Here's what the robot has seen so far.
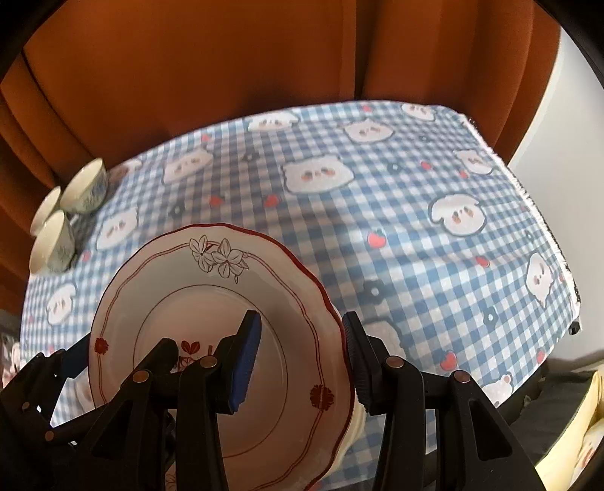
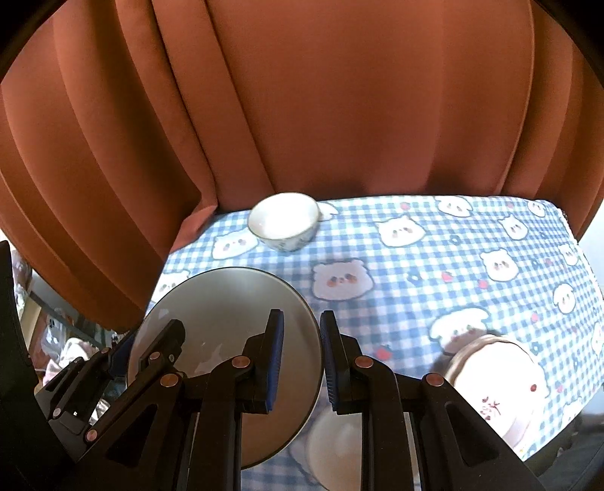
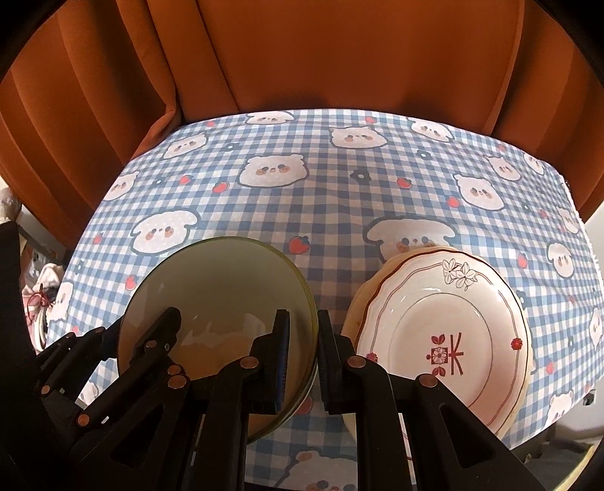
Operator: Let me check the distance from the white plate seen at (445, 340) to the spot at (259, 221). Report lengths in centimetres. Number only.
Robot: 23.2
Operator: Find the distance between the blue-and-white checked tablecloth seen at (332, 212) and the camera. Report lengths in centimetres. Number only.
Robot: 26.9
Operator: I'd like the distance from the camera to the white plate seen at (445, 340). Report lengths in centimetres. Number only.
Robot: 16.2
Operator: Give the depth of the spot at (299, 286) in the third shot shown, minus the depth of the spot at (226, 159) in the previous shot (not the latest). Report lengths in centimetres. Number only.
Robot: -27.0
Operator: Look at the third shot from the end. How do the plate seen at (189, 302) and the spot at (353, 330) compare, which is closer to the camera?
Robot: spot at (353, 330)
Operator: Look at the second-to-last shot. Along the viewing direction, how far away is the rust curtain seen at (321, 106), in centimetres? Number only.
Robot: 32.7
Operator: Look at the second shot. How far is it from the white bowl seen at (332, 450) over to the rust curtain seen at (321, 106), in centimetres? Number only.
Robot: 50.3
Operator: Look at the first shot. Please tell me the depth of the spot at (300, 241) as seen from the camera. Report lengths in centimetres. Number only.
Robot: 26.0
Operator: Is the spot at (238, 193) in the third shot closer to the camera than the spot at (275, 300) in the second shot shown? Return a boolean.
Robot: false
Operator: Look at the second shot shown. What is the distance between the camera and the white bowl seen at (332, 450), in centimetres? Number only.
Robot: 21.2
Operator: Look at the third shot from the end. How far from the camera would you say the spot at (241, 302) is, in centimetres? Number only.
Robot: 12.9
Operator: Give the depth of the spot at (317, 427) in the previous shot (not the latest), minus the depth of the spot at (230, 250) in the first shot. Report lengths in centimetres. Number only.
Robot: 10.9
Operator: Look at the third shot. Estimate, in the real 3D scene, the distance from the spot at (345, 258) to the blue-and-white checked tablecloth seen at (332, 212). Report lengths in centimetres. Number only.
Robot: 6.4
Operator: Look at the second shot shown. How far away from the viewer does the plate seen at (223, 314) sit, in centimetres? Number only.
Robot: 14.6
